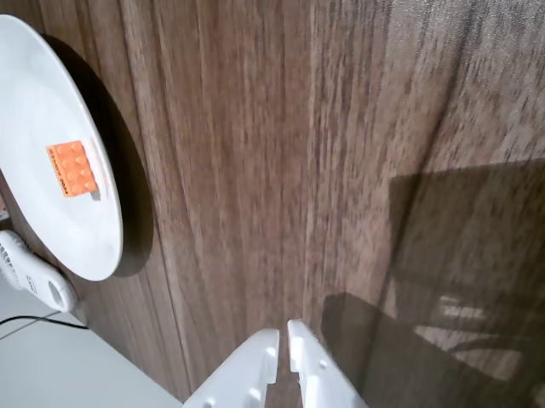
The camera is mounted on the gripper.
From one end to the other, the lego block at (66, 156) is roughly 33 millimetres.
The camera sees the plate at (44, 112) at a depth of 221 millimetres.
